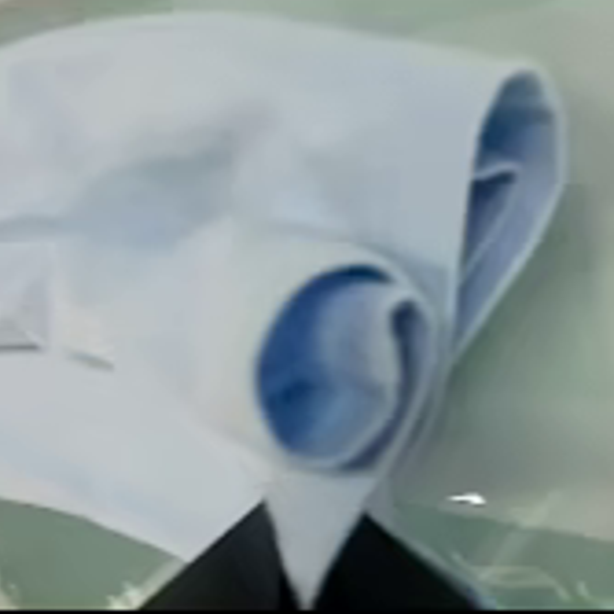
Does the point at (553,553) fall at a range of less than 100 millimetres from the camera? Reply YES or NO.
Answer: NO
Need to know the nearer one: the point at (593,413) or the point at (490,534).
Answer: the point at (593,413)
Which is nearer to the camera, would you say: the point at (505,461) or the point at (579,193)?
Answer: the point at (579,193)
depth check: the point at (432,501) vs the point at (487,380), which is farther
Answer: the point at (432,501)
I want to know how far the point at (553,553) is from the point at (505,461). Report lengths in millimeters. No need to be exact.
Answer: approximately 28 millimetres
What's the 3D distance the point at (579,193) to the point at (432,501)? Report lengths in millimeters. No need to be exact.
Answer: approximately 102 millimetres
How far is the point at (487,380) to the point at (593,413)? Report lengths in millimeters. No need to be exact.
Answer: approximately 25 millimetres
